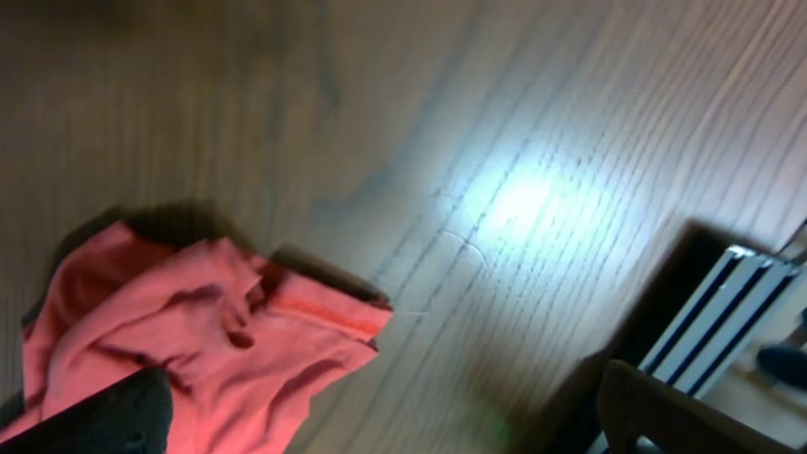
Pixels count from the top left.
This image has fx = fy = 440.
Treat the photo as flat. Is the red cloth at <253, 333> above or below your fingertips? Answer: Above.
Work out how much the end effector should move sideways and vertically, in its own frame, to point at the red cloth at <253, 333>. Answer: 6.4 cm left / 6.1 cm down.
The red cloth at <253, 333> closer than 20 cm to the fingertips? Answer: Yes.
